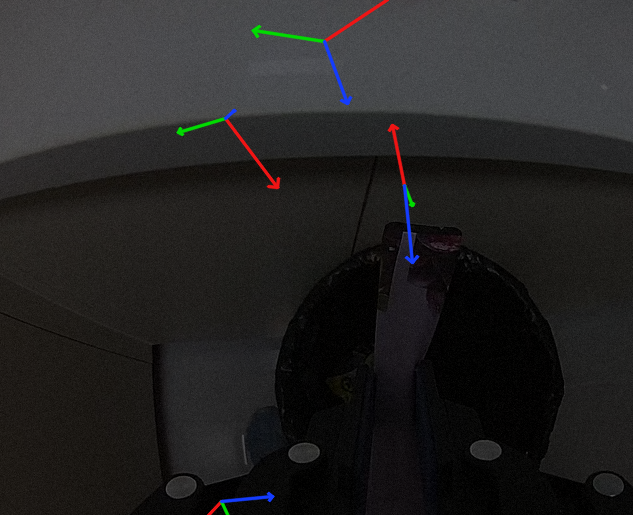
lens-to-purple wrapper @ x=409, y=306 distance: 12.8 cm
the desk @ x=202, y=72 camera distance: 19.1 cm
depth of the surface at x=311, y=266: 44.6 cm
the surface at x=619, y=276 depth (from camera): 57.1 cm
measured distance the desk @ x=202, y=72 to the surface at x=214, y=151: 4.4 cm
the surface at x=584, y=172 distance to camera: 26.2 cm
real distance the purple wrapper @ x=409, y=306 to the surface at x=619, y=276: 68.1 cm
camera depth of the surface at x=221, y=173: 26.2 cm
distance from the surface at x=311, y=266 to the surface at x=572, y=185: 28.3 cm
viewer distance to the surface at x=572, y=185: 27.9 cm
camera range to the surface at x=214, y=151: 20.4 cm
